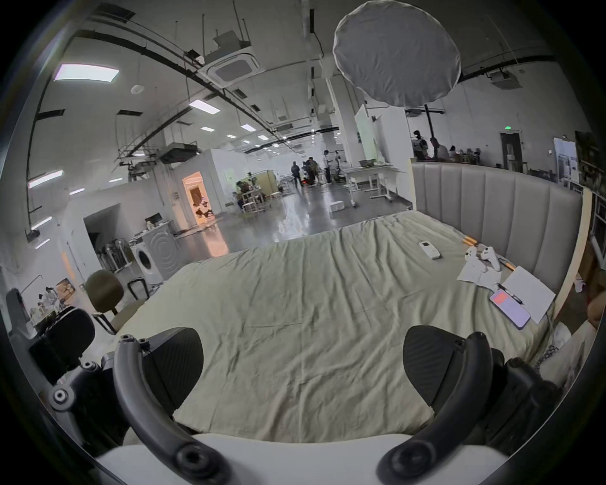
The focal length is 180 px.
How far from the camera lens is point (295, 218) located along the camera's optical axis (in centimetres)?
392.7

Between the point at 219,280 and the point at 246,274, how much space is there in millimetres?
177

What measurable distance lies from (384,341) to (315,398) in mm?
225

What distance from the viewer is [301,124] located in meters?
7.125

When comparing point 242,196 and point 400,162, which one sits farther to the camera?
point 242,196

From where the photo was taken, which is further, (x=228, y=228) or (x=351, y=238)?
(x=228, y=228)

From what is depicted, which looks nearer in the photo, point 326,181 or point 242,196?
point 242,196

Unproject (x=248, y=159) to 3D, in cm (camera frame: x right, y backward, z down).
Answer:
(-253.6, -745.2, -380.7)

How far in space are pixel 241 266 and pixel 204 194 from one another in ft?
23.940

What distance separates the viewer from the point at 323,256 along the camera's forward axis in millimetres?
905

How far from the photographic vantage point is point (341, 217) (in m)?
3.125

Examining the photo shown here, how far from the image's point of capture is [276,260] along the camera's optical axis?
1.009 meters

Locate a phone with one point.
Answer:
[510, 308]

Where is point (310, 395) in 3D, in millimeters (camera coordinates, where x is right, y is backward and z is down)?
(15, -309, 345)

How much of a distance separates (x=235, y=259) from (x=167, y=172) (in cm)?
793.0

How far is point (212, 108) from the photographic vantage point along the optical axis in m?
3.582

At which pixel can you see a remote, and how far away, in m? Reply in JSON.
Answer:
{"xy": [430, 249], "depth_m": 0.670}

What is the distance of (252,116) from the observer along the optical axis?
228.97 inches

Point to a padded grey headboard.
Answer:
(491,210)

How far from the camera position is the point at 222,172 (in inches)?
263.28
